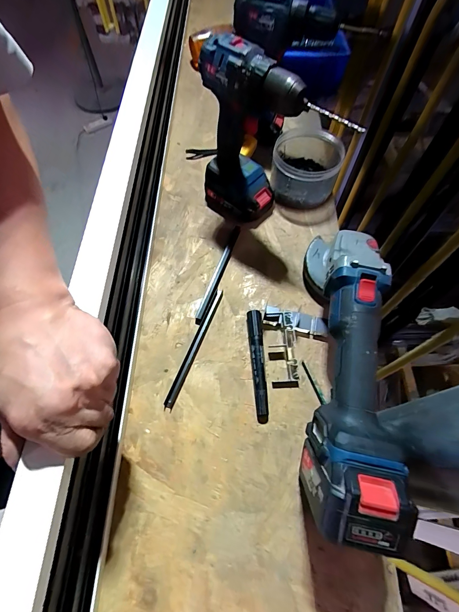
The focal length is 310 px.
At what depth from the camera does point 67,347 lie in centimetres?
24.8

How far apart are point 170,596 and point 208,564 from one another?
46 millimetres

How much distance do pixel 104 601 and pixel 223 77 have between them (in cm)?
58.7

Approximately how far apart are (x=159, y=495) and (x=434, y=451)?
285 mm

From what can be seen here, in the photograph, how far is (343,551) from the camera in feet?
1.077

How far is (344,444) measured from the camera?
0.273 meters

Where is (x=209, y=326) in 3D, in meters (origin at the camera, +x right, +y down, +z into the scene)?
(-0.029, 0.030, 0.445)

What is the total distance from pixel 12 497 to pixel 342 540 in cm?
25.8

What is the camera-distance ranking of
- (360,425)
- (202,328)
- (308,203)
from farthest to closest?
1. (308,203)
2. (202,328)
3. (360,425)

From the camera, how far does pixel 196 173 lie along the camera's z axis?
0.590m

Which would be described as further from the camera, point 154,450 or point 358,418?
point 154,450

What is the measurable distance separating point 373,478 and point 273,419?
145mm

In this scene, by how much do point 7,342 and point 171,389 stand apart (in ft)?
0.695

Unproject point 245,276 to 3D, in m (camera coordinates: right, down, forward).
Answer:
(0.024, -0.046, 0.483)

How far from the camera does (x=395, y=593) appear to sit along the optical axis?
1.023 ft

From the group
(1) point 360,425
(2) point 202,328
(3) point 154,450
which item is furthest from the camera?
(2) point 202,328

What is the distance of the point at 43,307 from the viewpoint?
9.96 inches

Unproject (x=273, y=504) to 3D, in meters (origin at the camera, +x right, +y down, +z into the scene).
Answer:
(0.049, 0.221, 0.346)

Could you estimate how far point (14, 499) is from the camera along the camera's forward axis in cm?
23.3

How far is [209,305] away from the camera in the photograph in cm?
45.4

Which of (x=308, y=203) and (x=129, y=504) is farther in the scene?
(x=308, y=203)

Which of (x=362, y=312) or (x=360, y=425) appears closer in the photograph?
(x=360, y=425)

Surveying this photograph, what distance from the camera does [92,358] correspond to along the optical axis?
255 mm
